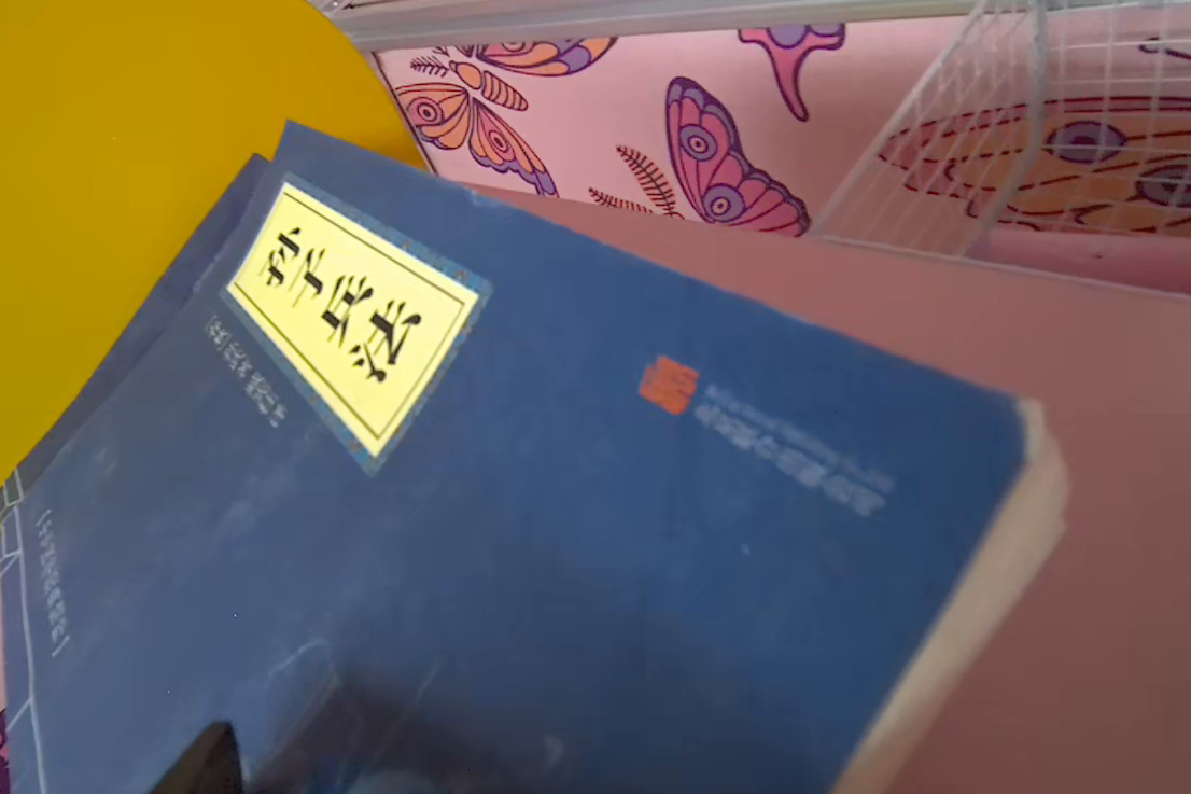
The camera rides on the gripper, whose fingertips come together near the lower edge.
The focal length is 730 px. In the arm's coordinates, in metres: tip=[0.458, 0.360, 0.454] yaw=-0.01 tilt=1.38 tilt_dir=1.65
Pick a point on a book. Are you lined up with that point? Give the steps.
Book: at (576, 557)
Spot straight below the gripper: (480, 761)
Gap right in the image ≈ 0.022 m
Gap up in the image ≈ 0.010 m
Image right, in the arm's axes = (cos(yaw), sin(yaw)) = (cos(-0.01), sin(-0.01)) = (1.000, -0.010)
Image up, in the arm's axes = (-sin(yaw), cos(yaw)) = (0.010, 1.000)
Move = gap right · image right + gap up · image up = 0.022 · (1.000, -0.010) + 0.010 · (0.010, 1.000) = (0.022, 0.010) m
Goal = tip + move = (0.458, 0.360) + (0.022, 0.010) = (0.480, 0.370) m
Length of the move = √(0.022² + 0.010²) = 0.024 m
Lined up (within 0.02 m)? 0.024 ≥ 0.02, so no
